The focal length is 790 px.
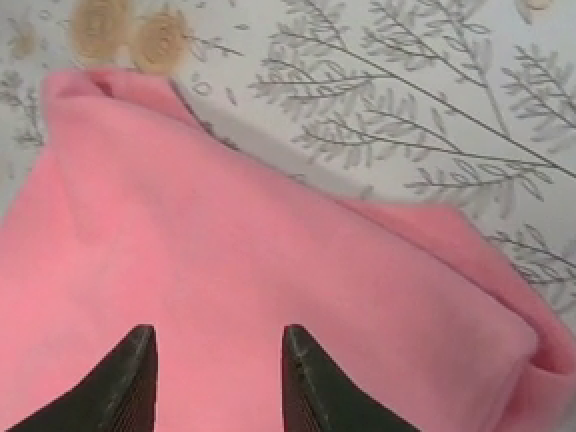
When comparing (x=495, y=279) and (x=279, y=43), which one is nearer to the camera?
(x=495, y=279)

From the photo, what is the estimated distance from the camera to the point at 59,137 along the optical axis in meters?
0.308

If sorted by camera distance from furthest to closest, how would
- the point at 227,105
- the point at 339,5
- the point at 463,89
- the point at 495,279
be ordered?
the point at 227,105
the point at 339,5
the point at 463,89
the point at 495,279

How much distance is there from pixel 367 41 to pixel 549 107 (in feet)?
0.218

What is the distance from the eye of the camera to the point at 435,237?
238 mm

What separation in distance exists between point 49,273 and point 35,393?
0.153 ft

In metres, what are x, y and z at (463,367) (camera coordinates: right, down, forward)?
(0.047, 0.041, 0.214)

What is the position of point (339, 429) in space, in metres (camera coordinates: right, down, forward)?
(0.006, 0.025, 0.093)

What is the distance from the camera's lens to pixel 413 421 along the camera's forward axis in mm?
218

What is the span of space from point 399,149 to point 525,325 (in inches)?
2.85

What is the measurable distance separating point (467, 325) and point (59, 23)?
0.799ft

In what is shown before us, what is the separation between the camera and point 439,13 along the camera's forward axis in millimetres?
256

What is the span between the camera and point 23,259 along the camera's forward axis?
1.031ft

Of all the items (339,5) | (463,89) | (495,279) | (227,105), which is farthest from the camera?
(227,105)

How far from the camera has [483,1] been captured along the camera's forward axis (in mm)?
248

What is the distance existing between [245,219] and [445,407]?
0.286 feet

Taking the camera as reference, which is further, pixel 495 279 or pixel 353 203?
pixel 353 203

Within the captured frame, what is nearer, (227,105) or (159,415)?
(159,415)

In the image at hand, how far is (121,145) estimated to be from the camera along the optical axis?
0.950 feet

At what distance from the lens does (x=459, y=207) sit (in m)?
0.243

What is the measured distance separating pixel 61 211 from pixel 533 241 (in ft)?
0.584

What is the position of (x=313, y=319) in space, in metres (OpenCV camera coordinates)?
(0.007, 0.031, 0.239)

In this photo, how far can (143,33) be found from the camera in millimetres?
329
